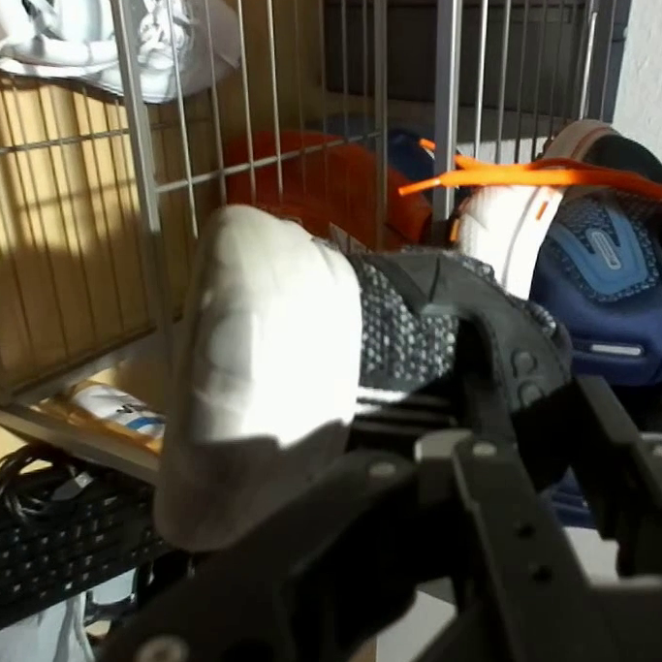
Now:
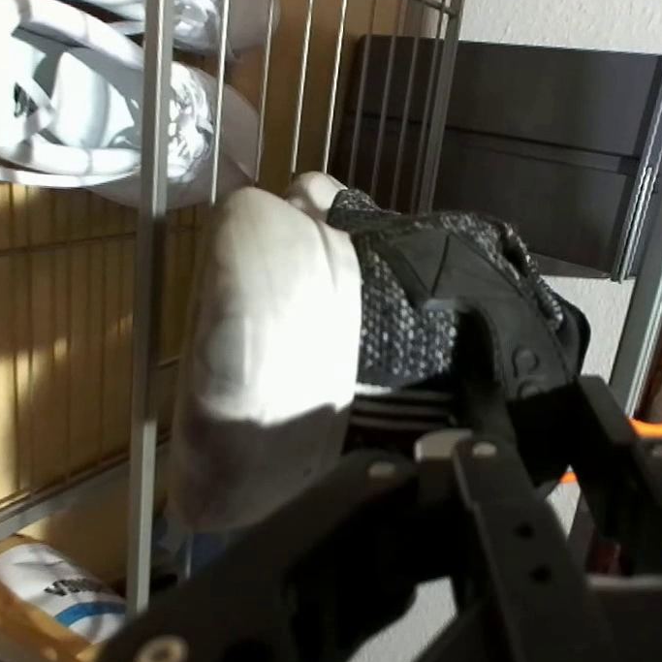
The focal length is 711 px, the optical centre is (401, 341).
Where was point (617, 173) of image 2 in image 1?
[566, 23]
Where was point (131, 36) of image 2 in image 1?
out of view
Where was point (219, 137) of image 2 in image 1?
[199, 30]
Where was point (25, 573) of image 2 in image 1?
[101, 401]
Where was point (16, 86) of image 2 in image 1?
out of view
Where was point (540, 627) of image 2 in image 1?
on the gripper
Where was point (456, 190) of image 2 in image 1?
[430, 64]
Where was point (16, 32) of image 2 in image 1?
out of view
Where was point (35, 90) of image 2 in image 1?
out of view
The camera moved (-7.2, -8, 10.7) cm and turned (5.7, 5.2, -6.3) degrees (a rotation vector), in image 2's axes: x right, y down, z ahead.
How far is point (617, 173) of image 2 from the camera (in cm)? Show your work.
In image 1: (566, 23)
Lens distortion: small
Without the rotation = (566, 23) rotated by (-5.7, -5.2, 6.3) degrees = (523, 124)
Parallax in x = 523 - 617 = -94 px
Pixels from centre = 523 - 401 = 122 px
Depth = (focal length * move right - pixels from centre * move ahead) / parallax = (711 * (-7.2) - 122 * 10.7) / (-94) = (-5119.2 - 1305.4) / (-94) = -6424.6 / (-94) = 68.3 cm
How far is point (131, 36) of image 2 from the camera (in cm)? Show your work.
In image 1: out of view, so can't triangulate
Depth ~ 47.1 cm
